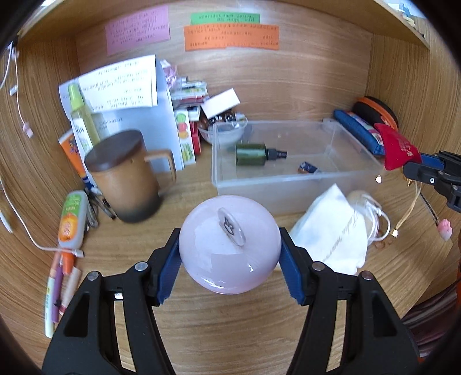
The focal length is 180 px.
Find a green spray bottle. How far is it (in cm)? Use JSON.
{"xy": [254, 154], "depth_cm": 30.1}
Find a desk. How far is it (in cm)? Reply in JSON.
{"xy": [230, 332], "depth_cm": 13.5}
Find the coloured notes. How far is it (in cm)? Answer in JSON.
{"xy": [231, 37], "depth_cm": 27.6}
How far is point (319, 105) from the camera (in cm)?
41.5
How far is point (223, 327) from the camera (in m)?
0.14
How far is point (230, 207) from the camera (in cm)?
9.8
